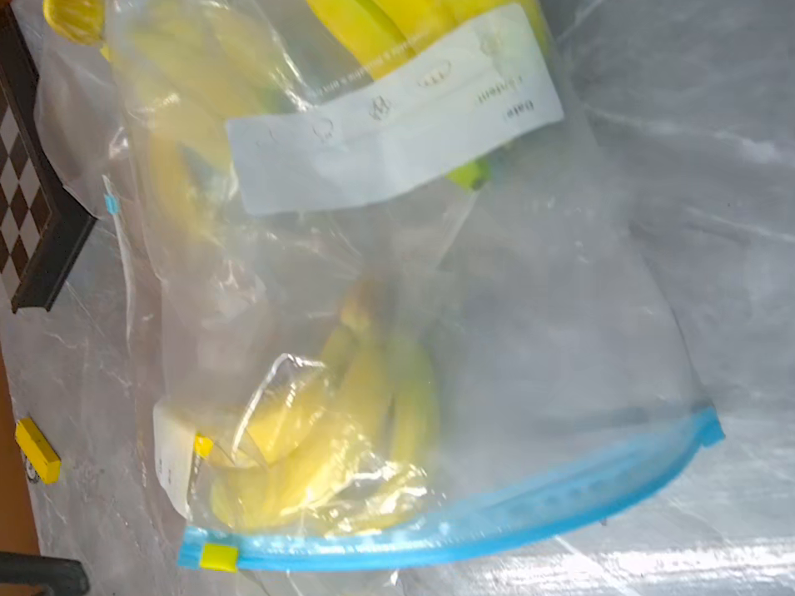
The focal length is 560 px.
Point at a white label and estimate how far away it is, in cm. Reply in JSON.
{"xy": [357, 150], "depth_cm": 24.5}
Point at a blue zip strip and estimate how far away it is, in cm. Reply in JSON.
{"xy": [418, 545], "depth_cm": 19.6}
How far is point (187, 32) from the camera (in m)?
0.276
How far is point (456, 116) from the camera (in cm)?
23.5
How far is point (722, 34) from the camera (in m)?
0.245
